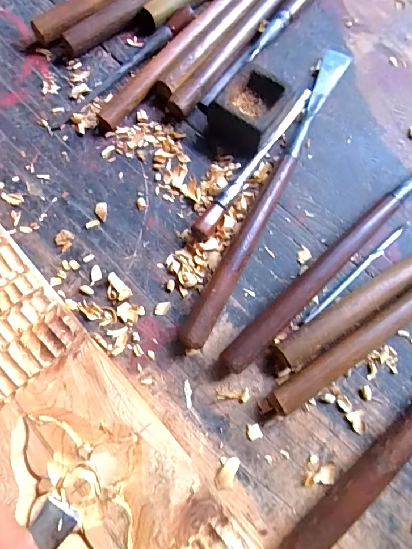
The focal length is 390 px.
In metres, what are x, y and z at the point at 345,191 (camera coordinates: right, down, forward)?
(0.103, -0.062, 0.289)

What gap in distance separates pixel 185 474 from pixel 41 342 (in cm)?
10.9

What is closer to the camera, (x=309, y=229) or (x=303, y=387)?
(x=303, y=387)

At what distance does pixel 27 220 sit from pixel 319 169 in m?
0.215

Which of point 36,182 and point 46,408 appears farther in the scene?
point 36,182

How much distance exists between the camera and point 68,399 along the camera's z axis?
0.216m

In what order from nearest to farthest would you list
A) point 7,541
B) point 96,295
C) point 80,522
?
1. point 7,541
2. point 80,522
3. point 96,295

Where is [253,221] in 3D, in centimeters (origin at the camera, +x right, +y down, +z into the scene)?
(3.2, -3.6, 26.3)

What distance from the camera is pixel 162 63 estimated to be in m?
0.302

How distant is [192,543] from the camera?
0.202 meters

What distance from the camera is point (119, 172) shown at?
0.949 ft

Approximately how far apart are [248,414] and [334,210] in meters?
0.156

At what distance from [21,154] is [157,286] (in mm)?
144

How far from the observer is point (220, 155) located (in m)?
0.291

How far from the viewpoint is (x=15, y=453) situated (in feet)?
0.687

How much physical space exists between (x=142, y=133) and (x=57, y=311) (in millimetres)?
150

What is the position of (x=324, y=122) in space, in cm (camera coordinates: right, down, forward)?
(9.1, -11.7, 30.1)

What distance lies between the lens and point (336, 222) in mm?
283

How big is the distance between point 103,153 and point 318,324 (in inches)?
7.75

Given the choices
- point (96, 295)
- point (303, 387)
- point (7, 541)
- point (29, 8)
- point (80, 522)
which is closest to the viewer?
point (7, 541)

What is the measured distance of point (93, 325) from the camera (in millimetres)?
256

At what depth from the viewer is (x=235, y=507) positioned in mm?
229

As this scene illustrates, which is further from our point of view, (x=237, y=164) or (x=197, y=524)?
(x=237, y=164)
